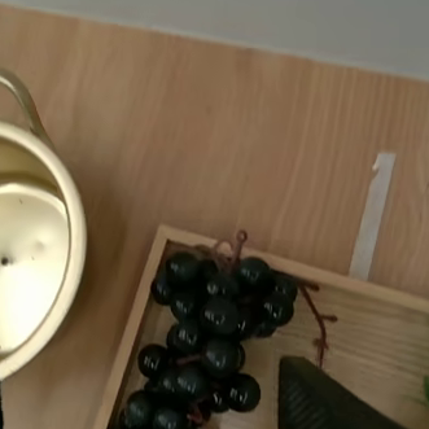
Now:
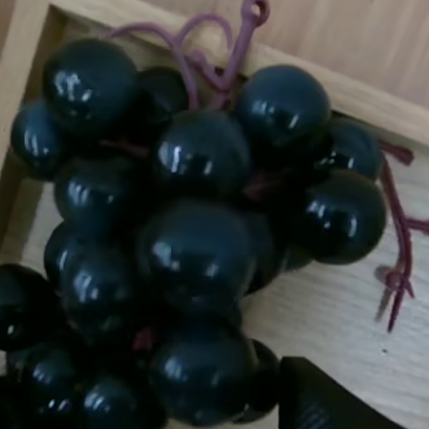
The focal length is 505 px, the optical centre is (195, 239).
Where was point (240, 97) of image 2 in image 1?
[238, 267]
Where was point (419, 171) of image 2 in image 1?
[323, 294]
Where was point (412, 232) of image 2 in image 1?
[324, 321]
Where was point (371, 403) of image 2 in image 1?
hidden
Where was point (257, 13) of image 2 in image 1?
[242, 237]
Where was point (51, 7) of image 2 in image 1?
[167, 240]
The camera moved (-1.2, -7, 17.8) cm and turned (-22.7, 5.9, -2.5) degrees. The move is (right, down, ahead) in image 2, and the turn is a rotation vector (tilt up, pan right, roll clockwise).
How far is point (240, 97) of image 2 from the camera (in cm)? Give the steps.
Same point in image 1: (238, 267)
Lens distortion: small
With the camera's turn undone = (238, 267) rotated by (22.7, -5.9, 2.5) degrees = (189, 61)
Shift in x = 189 - 240 = -51 px
Pixels from centre = 189 - 195 = -6 px
Depth = (focal length × move right - pixels from centre × move ahead) / shift = (505 × (-1.2) - (-6) × 17.8) / (-51) = (-606 - (-106.8)) / (-51) = -499.2 / (-51) = 9.8 cm
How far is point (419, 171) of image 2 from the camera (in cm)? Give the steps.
Same point in image 1: (323, 294)
Lens distortion: small
With the camera's turn undone = (323, 294) rotated by (22.7, -5.9, 2.5) degrees = (274, 95)
Shift in x = 274 - 419 = -145 px
Pixels from centre = 274 - 195 = 79 px
Depth = (focal length × move right - pixels from centre × move ahead) / shift = (505 × (-1.2) - 79 × 17.8) / (-145) = (-606 - 1406.2) / (-145) = -2012.2 / (-145) = 13.9 cm
